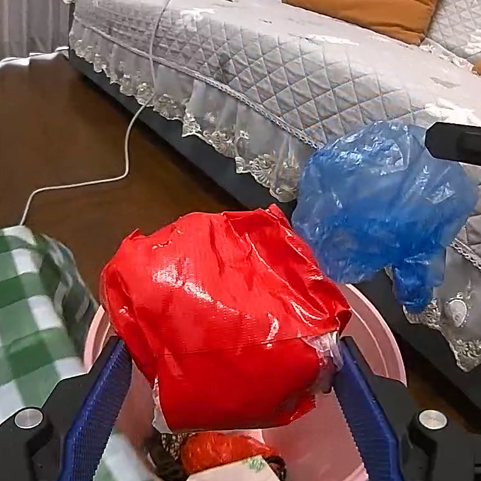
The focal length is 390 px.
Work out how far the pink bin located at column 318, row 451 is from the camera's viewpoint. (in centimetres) 37.3 cm
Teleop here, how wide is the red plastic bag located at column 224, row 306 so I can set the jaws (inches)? 2.4 in
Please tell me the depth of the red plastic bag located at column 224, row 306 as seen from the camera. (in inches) 4.1 in
